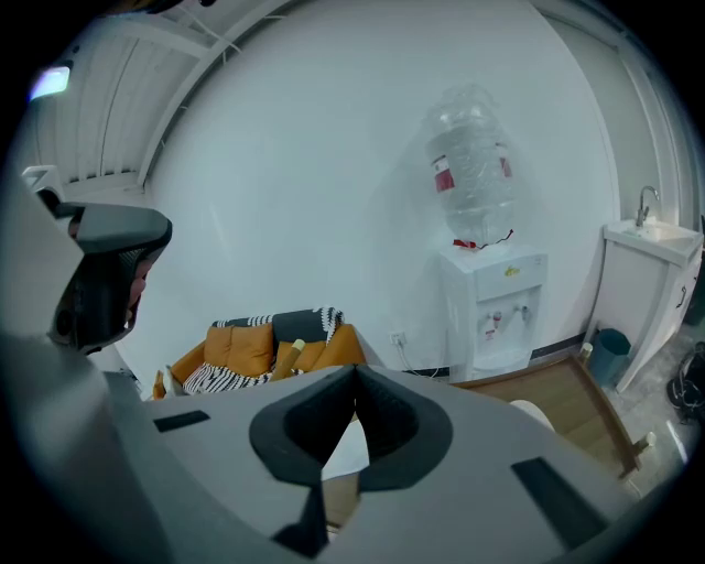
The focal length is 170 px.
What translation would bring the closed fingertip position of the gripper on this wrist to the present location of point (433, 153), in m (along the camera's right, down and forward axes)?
(0.250, -0.458, 0.306)

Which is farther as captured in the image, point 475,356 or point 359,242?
point 359,242

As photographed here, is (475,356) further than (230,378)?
No

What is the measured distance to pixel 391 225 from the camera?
695 millimetres

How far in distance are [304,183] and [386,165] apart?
0.39 metres

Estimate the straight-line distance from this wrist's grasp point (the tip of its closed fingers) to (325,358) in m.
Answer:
0.69

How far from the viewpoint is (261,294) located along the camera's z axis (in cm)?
109.3

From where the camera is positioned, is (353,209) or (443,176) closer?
(443,176)

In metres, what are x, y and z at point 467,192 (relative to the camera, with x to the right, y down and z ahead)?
(0.314, -0.255, 0.379)

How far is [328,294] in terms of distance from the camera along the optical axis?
3.061ft

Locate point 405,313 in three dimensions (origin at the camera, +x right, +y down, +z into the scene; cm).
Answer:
(26.6, 15.6, 84.2)

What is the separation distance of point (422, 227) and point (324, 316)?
0.68m

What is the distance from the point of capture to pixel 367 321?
3.058 feet

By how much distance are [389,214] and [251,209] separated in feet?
2.62

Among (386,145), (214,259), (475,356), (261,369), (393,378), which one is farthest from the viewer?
(214,259)

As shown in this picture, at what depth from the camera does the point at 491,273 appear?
1.259ft

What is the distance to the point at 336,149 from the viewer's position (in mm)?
622

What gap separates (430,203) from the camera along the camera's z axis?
61.4cm

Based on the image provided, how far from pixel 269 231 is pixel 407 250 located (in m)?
0.76

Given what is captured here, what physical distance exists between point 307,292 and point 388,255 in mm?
520

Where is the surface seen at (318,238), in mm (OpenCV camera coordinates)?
(-183, -229, 816)

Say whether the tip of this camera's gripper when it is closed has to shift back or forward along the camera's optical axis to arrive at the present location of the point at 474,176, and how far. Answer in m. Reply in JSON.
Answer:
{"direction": "forward", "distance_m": 0.241}

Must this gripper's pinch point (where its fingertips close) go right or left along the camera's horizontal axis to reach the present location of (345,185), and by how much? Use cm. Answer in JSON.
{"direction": "left", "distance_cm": 3.7}

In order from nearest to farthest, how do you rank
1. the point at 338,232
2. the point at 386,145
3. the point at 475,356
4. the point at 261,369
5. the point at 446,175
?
the point at 446,175
the point at 475,356
the point at 386,145
the point at 338,232
the point at 261,369

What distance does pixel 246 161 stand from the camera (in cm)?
74.2

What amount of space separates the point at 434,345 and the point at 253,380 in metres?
1.12

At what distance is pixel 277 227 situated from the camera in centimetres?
85.5
